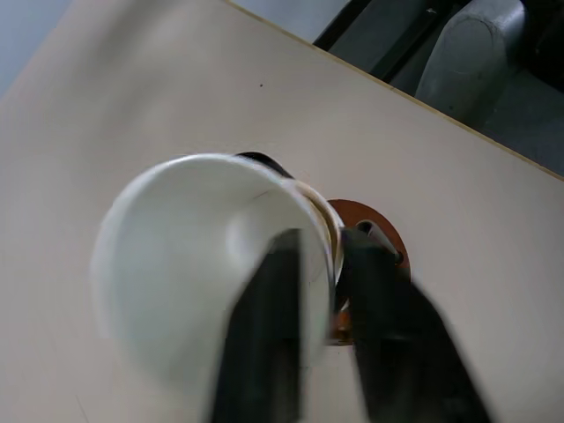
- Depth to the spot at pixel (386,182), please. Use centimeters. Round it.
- 26 cm.
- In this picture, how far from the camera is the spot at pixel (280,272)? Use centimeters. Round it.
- 7 cm.
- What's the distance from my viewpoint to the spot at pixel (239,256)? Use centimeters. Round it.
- 15 cm.
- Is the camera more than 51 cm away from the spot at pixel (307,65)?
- No.
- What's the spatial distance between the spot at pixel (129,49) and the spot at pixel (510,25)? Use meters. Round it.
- 0.43 m.
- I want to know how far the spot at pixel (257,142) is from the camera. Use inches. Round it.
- 12 in.
